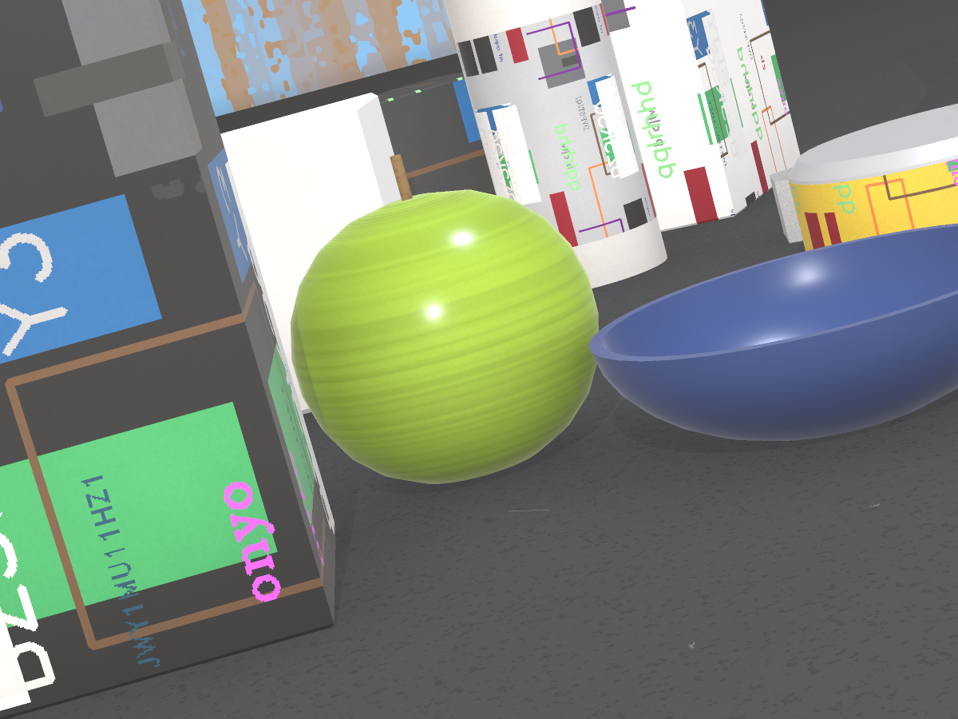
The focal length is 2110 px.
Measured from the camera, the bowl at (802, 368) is 40.0 centimetres away.
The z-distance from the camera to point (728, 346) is 48.3 centimetres.
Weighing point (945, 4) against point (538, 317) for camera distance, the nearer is point (538, 317).
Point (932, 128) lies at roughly 58.4 centimetres from the camera.
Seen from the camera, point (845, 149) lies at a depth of 58.9 centimetres.
